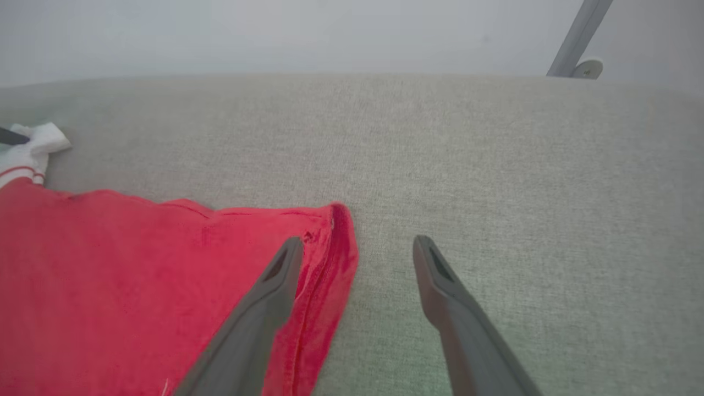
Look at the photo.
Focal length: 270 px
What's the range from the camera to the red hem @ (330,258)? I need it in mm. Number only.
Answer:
160
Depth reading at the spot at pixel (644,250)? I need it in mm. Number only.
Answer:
151
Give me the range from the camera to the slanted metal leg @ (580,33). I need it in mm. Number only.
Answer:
401
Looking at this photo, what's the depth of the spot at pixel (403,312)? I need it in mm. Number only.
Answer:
146
